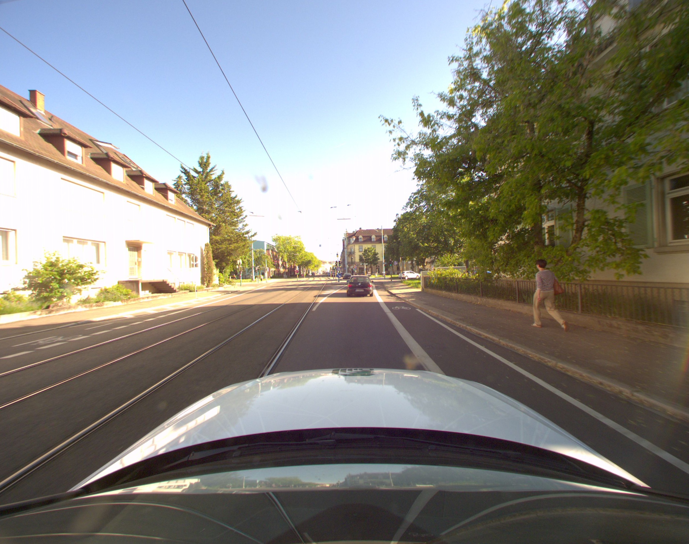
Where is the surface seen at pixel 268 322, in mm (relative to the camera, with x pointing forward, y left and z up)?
(8211, 2581, -1628)

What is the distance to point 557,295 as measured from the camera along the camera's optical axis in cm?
622

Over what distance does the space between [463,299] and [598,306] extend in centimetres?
593

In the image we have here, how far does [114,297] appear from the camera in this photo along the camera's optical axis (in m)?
14.6

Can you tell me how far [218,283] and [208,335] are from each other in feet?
101

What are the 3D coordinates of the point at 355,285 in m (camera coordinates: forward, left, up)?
(15.87, -0.37, -0.94)

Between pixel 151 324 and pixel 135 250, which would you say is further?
pixel 135 250

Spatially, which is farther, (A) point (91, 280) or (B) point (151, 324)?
(A) point (91, 280)

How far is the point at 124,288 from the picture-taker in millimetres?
15514

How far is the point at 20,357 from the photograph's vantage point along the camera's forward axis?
5401 millimetres

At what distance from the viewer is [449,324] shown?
7.51 meters

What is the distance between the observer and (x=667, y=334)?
4.74m

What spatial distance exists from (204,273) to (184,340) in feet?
81.3

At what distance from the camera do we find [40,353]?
5671mm

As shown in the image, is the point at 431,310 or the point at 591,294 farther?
the point at 431,310

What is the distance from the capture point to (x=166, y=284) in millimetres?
20404

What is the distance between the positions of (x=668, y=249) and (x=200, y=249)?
32420 millimetres

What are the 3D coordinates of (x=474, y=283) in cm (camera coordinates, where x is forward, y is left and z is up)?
(1154, -561, -60)

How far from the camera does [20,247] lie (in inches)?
466

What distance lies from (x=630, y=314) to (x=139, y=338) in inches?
453

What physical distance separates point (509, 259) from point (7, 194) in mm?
21381

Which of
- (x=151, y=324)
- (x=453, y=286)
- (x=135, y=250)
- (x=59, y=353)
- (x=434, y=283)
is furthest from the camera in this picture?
(x=135, y=250)

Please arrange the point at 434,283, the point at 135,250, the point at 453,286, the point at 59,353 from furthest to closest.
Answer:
the point at 135,250
the point at 434,283
the point at 453,286
the point at 59,353
